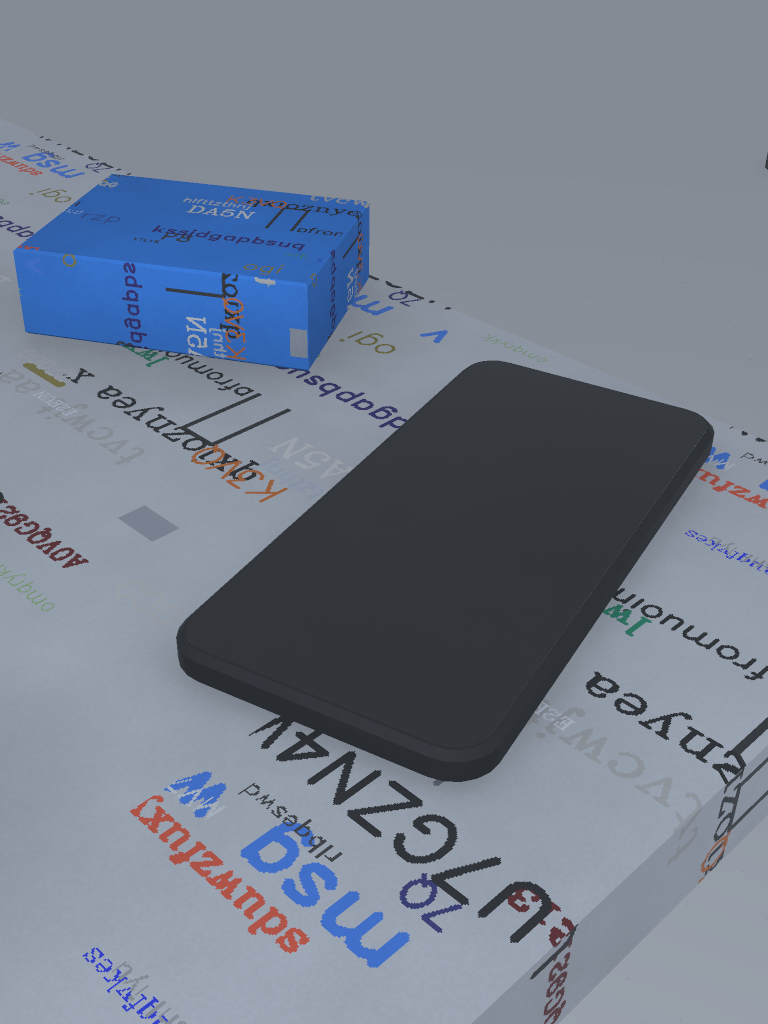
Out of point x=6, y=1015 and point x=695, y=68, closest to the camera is point x=6, y=1015.
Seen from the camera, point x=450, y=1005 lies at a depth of twenty centimetres.
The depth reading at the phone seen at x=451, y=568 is twenty-eight centimetres.
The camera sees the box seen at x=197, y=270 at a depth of thirty-six centimetres.
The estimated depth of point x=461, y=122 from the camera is three hundred six centimetres.
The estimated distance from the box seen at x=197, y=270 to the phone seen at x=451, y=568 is thirteen centimetres.
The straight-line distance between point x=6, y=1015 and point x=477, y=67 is three hundred fifty-two centimetres.
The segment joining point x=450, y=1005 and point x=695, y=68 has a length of three hundred sixty-four centimetres.
